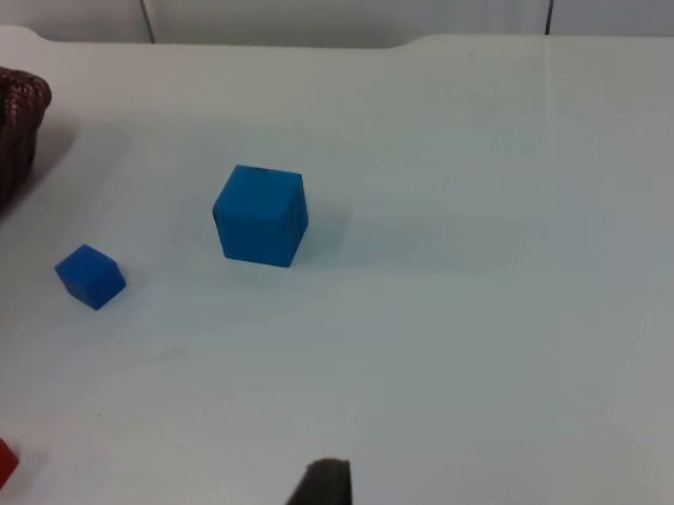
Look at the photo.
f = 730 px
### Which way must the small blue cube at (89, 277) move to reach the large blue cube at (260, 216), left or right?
right

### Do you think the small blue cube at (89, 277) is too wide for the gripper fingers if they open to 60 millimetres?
No

